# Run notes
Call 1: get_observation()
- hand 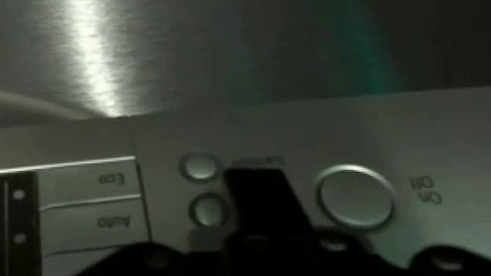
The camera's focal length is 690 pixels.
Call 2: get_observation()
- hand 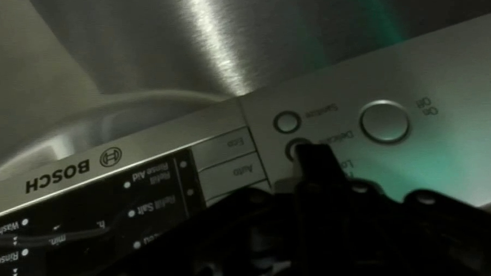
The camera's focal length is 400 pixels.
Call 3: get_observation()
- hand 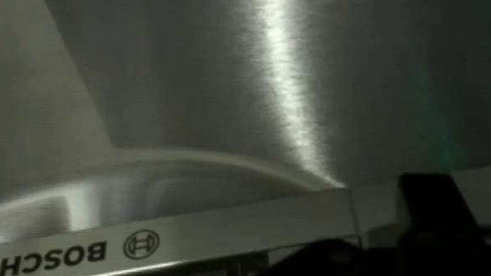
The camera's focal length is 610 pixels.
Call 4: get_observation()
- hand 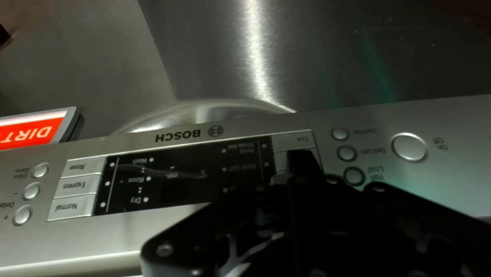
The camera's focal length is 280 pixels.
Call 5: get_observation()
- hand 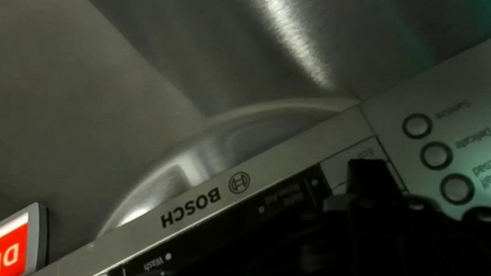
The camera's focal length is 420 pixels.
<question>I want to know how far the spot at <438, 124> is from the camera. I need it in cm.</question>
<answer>18.1</answer>
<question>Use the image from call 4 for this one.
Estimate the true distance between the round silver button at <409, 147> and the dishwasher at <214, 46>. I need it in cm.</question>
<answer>23.7</answer>
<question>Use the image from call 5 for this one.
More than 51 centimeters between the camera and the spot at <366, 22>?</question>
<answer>No.</answer>
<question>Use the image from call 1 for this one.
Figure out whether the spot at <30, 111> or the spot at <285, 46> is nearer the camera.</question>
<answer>spot at <30, 111></answer>
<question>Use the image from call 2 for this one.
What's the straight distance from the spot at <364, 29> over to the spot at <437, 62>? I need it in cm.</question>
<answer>5.6</answer>
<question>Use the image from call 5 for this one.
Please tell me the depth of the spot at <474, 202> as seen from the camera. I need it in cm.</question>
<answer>16.3</answer>
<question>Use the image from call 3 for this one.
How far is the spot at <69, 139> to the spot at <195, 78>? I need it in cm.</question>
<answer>6.3</answer>
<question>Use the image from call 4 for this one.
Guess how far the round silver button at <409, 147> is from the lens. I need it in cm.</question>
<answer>18.6</answer>
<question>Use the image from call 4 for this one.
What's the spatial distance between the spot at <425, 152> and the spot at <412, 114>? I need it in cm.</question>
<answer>3.3</answer>
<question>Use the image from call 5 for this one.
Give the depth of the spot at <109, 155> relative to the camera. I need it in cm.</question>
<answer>29.1</answer>
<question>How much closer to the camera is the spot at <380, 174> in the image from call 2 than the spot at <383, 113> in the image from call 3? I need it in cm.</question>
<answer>8.0</answer>
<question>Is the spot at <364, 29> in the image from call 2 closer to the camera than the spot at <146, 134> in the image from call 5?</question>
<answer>Yes.</answer>
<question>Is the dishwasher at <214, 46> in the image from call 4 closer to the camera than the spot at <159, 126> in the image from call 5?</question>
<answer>No.</answer>
